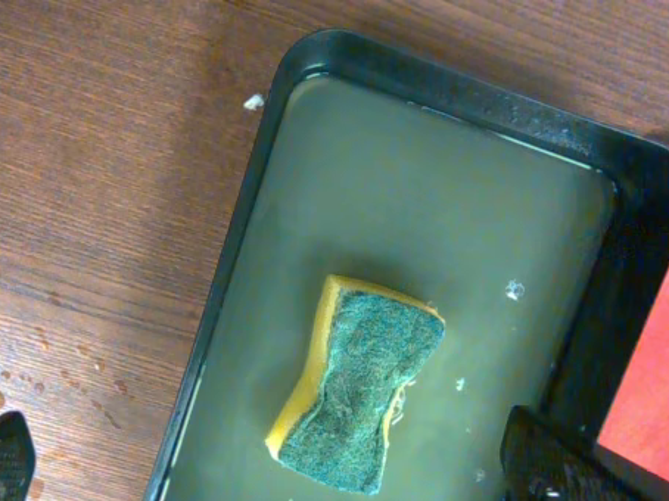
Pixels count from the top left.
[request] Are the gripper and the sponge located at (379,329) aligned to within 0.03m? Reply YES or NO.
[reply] NO.
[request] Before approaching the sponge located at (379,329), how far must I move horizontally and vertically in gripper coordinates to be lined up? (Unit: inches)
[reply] 1.9in to the right, 1.9in down.
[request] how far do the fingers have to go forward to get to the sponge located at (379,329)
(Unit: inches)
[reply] Approx. 4.4in.
